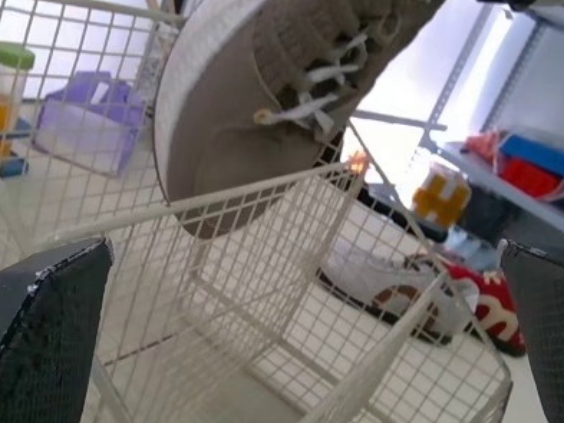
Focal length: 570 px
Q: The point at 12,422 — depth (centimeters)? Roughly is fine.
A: 6
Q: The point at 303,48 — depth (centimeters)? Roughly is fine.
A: 22
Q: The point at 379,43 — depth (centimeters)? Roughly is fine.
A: 24
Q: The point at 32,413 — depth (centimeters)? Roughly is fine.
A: 7
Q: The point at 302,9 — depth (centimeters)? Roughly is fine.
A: 21
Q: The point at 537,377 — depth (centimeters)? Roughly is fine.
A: 9
